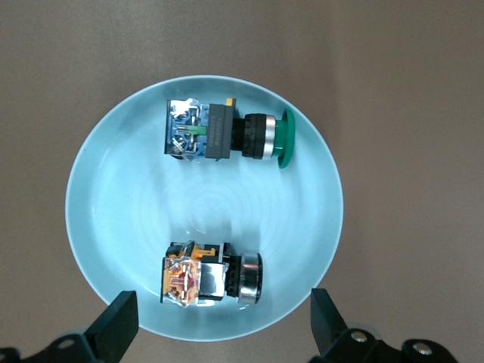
(1) Is the blue plate at pixel (106, 249) narrower than 30 cm or not?
Solution: Yes.
(2) If the green switch at pixel (227, 133) stays put, which way does the blue plate at pixel (106, 249) go to reach it, right or left?
Solution: Right.
(3) Relative to where the green switch at pixel (227, 133) is in the frame, is the blue plate at pixel (106, 249) up or down?
Solution: Down.
(4) left or right: which way does the blue plate at pixel (106, 249) go to reach the orange switch at pixel (210, 274)?
Solution: Right.
(5) To head to the orange switch at pixel (210, 274), should the green switch at pixel (227, 133) move down or up in the image?
Solution: Down.
